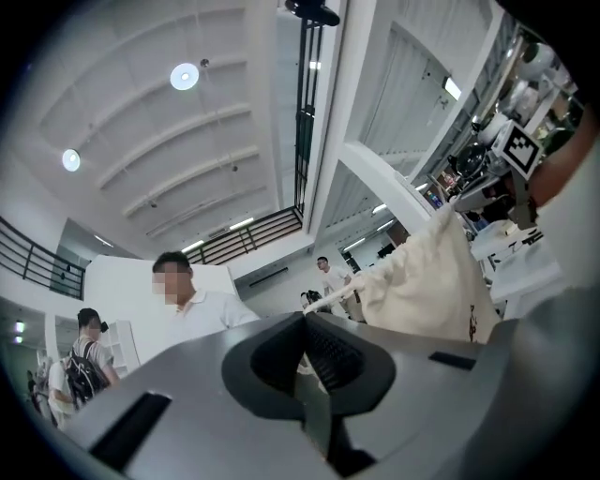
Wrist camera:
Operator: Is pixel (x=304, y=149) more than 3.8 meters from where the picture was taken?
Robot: no
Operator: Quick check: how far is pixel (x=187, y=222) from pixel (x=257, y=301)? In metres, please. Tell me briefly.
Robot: distance from pixel (x=187, y=222) to pixel (x=257, y=301) is roughly 4.73 meters
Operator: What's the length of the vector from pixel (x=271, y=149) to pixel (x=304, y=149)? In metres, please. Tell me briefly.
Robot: The estimated distance from pixel (x=304, y=149) to pixel (x=271, y=149) is 1.70 meters.
